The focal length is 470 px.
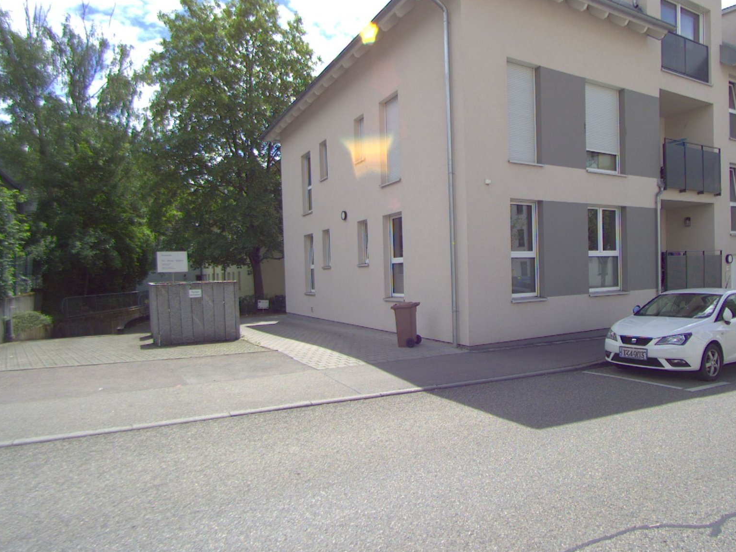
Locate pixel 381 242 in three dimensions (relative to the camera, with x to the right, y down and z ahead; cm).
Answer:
(37, -85, 1281)

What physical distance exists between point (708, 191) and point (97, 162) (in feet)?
92.2

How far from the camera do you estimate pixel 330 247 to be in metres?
15.8

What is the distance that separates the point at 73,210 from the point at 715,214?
88.9 feet

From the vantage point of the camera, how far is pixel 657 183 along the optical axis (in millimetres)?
12502

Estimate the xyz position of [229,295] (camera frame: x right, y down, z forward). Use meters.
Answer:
(-3.68, 0.52, 12.93)

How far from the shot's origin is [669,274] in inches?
500

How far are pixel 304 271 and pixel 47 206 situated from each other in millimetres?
16360

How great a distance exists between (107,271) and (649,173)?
99.4 feet

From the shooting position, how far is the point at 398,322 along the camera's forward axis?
10.1m

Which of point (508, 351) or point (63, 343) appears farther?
point (63, 343)

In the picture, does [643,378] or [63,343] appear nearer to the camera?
[643,378]

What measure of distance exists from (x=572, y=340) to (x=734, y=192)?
381 inches

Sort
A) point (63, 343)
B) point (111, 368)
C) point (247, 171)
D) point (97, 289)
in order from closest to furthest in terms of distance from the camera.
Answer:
point (111, 368), point (63, 343), point (247, 171), point (97, 289)

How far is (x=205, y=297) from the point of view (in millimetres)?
12702

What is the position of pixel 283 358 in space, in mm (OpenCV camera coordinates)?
(-1480, 1400, 8438)

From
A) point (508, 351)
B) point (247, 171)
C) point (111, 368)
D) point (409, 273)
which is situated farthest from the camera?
point (247, 171)

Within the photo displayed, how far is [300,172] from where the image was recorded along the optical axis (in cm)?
1846

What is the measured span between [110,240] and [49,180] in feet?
17.5

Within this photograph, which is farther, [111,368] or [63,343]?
[63,343]

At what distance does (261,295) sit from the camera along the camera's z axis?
25.7 metres

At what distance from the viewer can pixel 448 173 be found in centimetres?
989

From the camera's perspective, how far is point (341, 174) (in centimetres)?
1479
